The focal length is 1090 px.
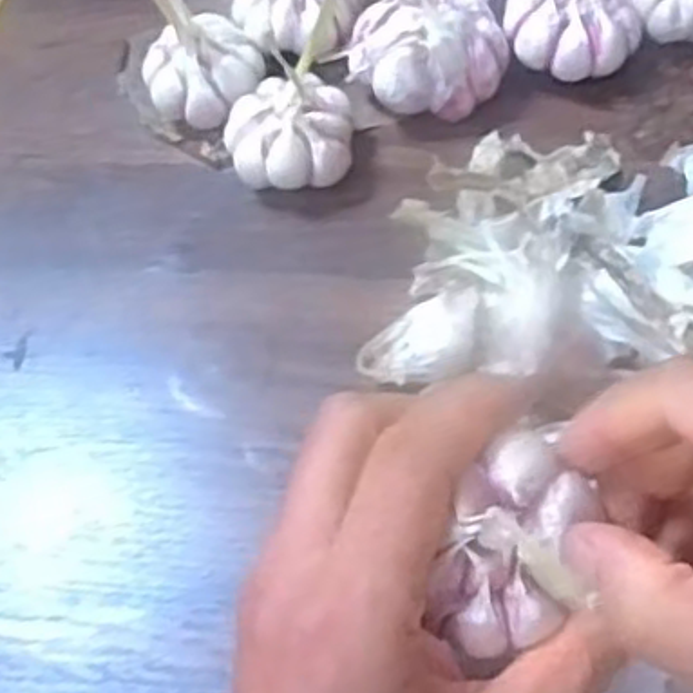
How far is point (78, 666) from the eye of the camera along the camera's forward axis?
373 millimetres

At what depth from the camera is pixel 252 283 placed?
432 millimetres

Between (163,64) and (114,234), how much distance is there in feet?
0.243

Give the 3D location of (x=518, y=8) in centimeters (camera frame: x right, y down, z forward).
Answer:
(7.3, -14.4, 44.9)

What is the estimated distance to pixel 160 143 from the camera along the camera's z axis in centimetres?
47.1

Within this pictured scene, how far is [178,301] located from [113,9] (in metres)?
0.173

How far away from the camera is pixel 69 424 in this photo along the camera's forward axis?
413 mm

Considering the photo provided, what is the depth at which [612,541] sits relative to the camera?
24.5 cm

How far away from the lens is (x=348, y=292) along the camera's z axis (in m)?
0.425

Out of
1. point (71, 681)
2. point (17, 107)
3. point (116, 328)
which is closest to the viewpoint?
point (71, 681)

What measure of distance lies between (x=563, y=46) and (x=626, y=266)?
0.457 ft

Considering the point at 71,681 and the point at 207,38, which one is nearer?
the point at 71,681

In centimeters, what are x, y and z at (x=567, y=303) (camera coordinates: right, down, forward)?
(7.2, -1.4, 35.3)

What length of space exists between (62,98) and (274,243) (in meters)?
0.133

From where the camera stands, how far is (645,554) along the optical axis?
0.241 metres

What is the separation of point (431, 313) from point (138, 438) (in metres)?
0.116

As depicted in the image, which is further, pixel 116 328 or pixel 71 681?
pixel 116 328

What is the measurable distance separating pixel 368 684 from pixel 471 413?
6.3 centimetres

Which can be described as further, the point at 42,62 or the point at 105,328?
the point at 42,62

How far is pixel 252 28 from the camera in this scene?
0.466 meters

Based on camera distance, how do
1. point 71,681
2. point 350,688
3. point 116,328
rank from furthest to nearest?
point 116,328 → point 71,681 → point 350,688

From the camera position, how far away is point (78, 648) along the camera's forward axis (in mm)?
376

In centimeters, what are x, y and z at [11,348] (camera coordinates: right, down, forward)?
(-12.9, 0.0, 43.3)
